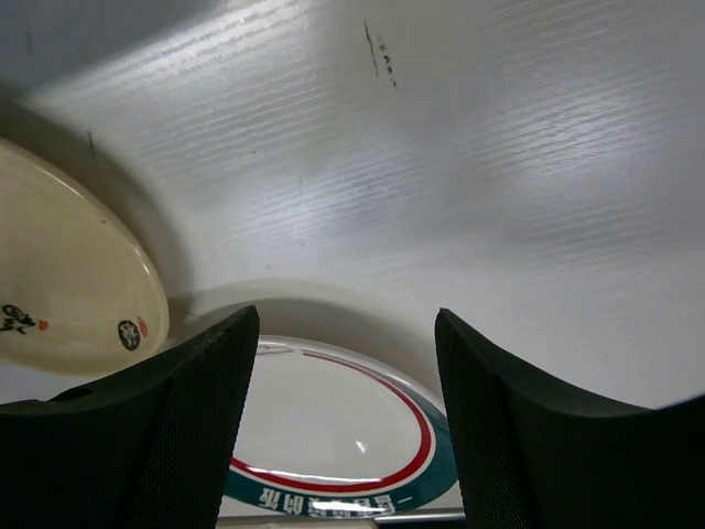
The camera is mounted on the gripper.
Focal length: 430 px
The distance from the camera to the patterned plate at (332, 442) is 0.29m.
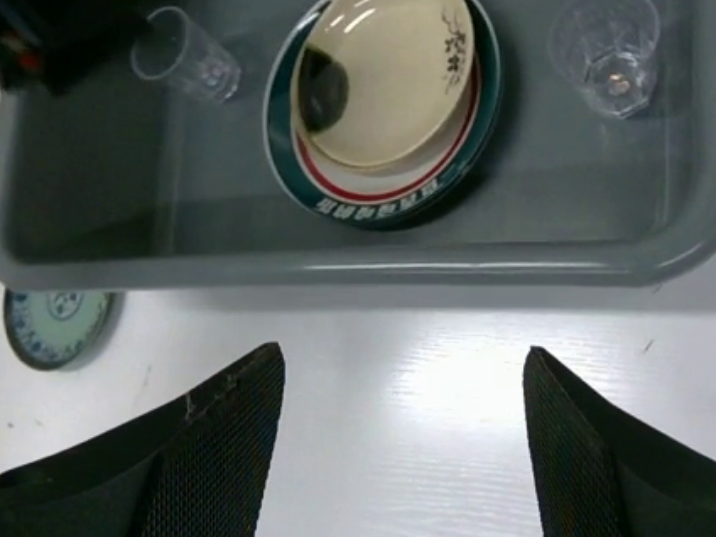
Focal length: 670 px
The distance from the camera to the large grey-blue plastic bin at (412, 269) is 0.33m.
